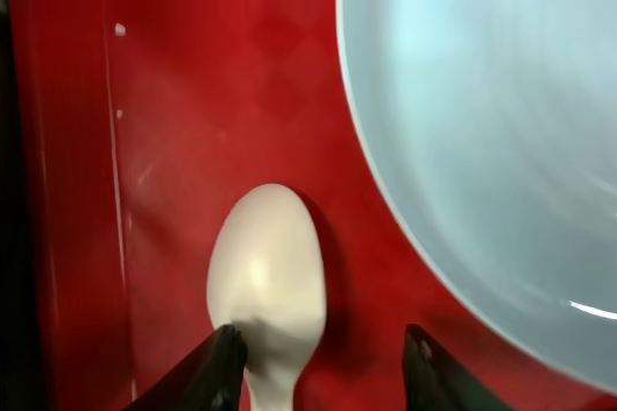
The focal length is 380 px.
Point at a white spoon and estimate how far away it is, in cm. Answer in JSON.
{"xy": [268, 280], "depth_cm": 9.2}
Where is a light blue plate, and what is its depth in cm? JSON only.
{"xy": [533, 151], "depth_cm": 10.5}
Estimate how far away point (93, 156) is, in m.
0.101
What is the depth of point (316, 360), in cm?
10.8
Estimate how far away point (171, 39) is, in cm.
10.5
